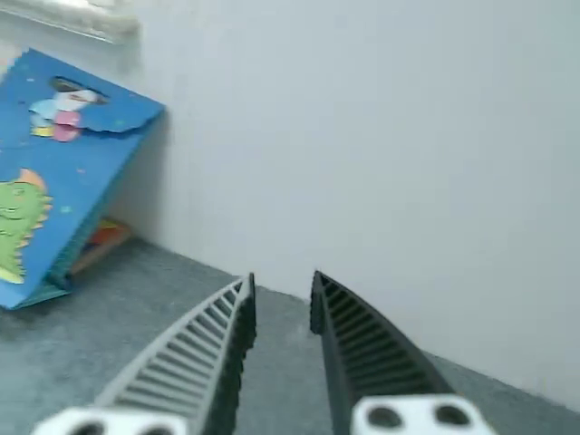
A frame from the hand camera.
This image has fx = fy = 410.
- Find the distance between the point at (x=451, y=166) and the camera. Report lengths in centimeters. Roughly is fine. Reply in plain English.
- From the lens, the point at (x=451, y=166) is about 42 centimeters away.
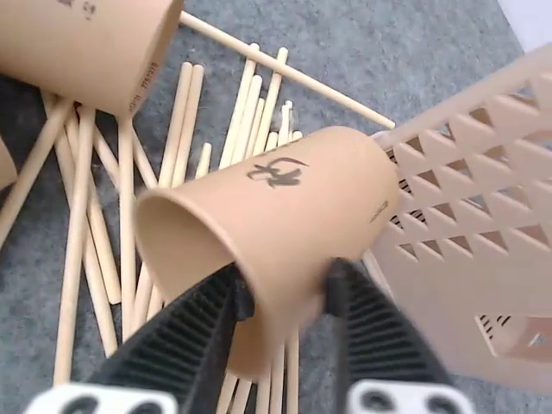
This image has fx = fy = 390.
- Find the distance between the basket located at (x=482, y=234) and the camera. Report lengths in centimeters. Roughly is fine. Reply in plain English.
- From the lens, the basket located at (x=482, y=234) is about 16 centimeters away.
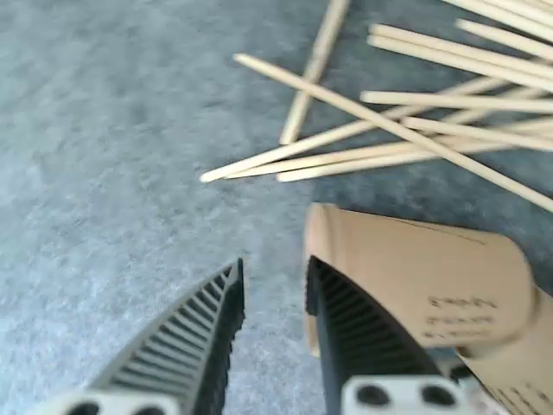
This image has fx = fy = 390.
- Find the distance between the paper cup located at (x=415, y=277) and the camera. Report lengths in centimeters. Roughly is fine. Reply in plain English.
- From the lens, the paper cup located at (x=415, y=277) is about 17 centimeters away.
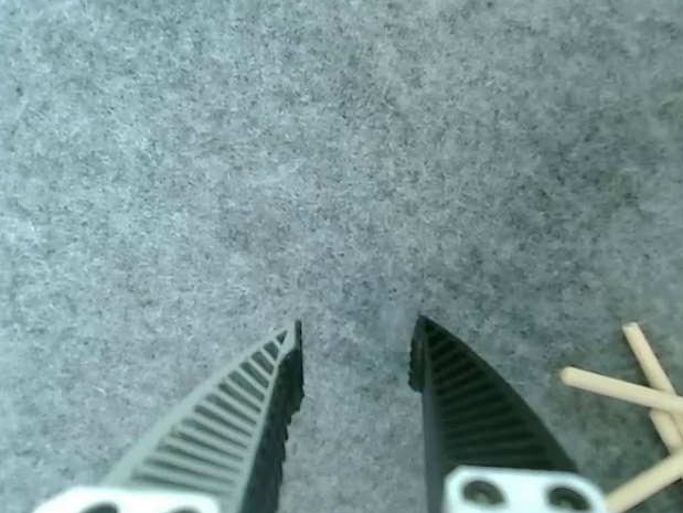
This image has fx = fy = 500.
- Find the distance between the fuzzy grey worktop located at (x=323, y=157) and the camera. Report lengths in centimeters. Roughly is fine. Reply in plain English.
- From the lens, the fuzzy grey worktop located at (x=323, y=157) is about 15 centimeters away.
